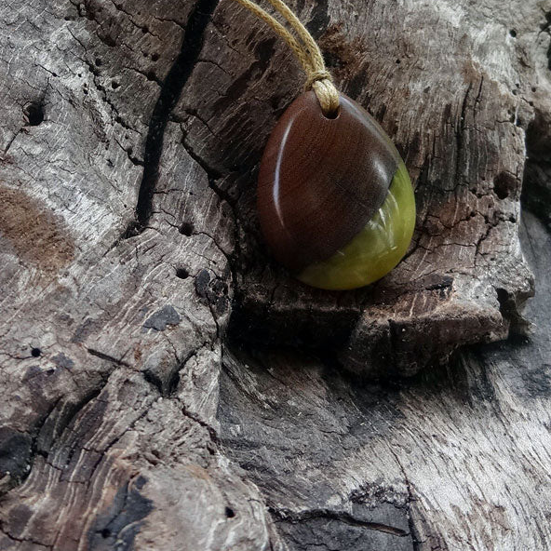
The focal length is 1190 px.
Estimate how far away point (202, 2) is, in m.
0.22
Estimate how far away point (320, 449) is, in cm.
19.6
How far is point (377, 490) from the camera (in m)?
0.19
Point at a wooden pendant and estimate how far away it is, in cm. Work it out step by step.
Position in the image: (334, 195)
Edge pixels: (308, 91), (356, 285)
Size in the image = √((356 - 308)² + (285 - 91)²) = 200 px
Physical size ≈ 3.5 cm
Depth = focal length × physical size / size in the image = 1190 × 3.5 / 200 = 20.8 cm
